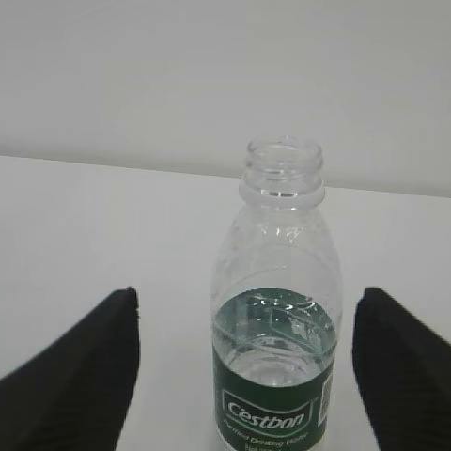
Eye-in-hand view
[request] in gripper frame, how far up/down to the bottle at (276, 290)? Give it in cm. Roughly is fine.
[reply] down by 3
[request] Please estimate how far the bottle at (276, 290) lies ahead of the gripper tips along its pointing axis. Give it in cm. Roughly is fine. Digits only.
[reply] 5
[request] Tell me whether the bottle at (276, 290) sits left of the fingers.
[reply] No
